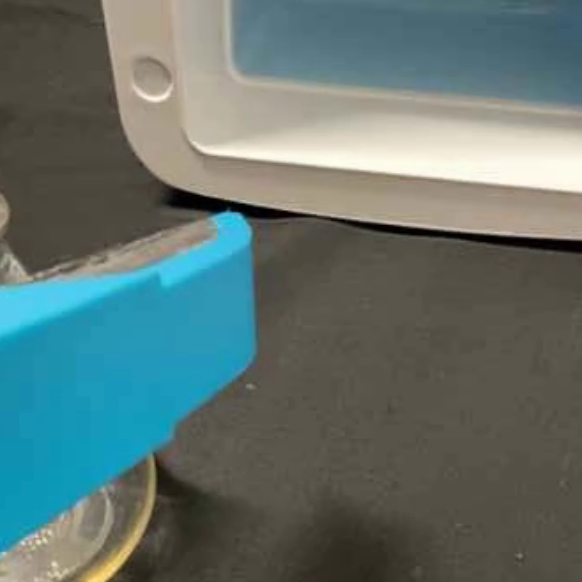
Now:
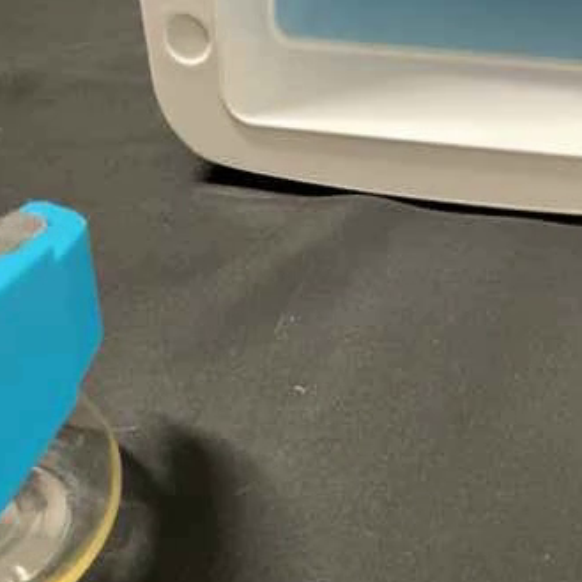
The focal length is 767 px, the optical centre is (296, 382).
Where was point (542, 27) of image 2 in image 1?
[472, 69]
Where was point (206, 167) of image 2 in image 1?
[169, 192]
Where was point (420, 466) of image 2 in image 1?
[354, 451]
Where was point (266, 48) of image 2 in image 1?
[224, 86]
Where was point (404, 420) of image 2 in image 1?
[341, 412]
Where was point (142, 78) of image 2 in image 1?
[111, 111]
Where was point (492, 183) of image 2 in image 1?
[424, 207]
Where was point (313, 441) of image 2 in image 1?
[262, 431]
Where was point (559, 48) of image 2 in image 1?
[486, 88]
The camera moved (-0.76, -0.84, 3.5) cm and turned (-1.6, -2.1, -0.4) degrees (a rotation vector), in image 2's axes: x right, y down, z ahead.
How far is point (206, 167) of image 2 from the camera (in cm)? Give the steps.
Match in image 1: (169, 192)
Lens distortion: small
Without the rotation = (169, 192) rotated by (1.6, 2.1, 0.4) degrees = (198, 169)
Parallax in x = 198 - 206 = -8 px, too small to triangulate
Depth by eye ~ 35.0 cm
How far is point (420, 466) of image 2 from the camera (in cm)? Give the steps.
Match in image 1: (354, 451)
Lens distortion: small
Without the rotation = (354, 451) rotated by (1.6, 2.1, 0.4) degrees = (382, 430)
Parallax in x = 382 - 420 = -38 px
Pixels from centre = 382 - 296 = 86 px
Depth = (focal length * move right - pixels from centre * move ahead) / parallax = (767 * (-0.76) - 86 * 3.5) / (-38) = (-582.92 - 301) / (-38) = -883.92 / (-38) = 23.3 cm
